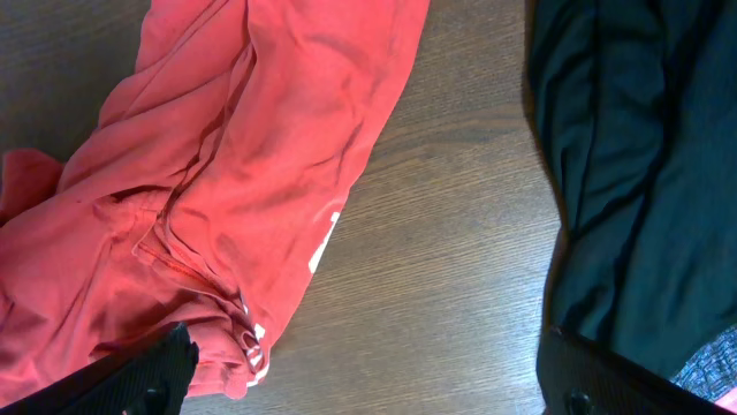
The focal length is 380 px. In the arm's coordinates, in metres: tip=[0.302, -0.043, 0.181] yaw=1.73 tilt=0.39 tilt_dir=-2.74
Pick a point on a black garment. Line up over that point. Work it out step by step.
Black garment: pixel (633, 58)
Spot straight below the gripper: (391, 240)
Offset right in the picture ≈ 0.158 m
Offset up in the picture ≈ 0.126 m
Picture right, in the arm's axes = (cos(yaw), sin(yaw)) = (cos(1.73), sin(1.73)) = (-0.159, 0.987)
Picture up, in the arm's axes = (-sin(yaw), cos(yaw)) = (-0.987, -0.159)
Move = offset right × picture right + offset up × picture up = 0.158 × (-0.159, 0.987) + 0.126 × (-0.987, -0.159) = (-0.149, 0.136) m
Goal = tip + move = (0.302, -0.043) + (-0.149, 0.136) = (0.153, 0.093) m
Distance to move = √((-0.149)² + 0.136²) = 0.202 m
Lined up before the move (within 0.02 m)? 0.202 ≥ 0.02, so no
